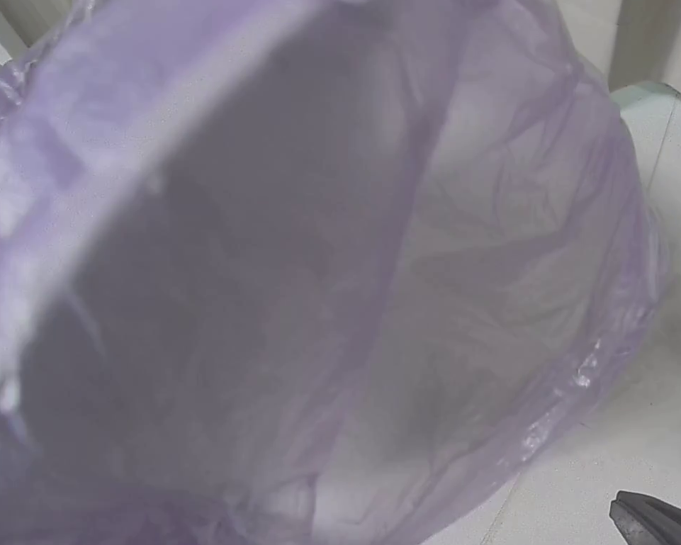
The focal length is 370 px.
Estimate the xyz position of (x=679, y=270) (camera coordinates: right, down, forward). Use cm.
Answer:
(26.1, -1.0, 20.8)

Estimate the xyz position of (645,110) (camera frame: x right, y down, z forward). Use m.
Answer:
(0.314, -0.191, 0.295)

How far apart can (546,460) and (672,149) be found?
327 mm

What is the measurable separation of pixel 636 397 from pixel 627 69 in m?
0.312

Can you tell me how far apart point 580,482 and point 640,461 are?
0.045m

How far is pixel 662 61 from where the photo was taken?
0.259 meters

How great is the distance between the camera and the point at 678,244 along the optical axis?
0.715ft

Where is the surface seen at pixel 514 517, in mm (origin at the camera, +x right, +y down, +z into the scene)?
(101, 152, 178)

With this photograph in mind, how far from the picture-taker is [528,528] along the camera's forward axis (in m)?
0.171

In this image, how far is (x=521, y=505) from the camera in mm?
180

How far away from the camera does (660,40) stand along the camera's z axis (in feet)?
0.780

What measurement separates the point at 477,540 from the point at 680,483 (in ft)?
0.467

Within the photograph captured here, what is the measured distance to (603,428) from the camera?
0.182 m

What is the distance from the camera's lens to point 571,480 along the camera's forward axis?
0.175 meters

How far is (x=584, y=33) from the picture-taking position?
0.262 metres

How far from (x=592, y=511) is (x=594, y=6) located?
403mm

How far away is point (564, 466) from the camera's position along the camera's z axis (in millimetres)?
181
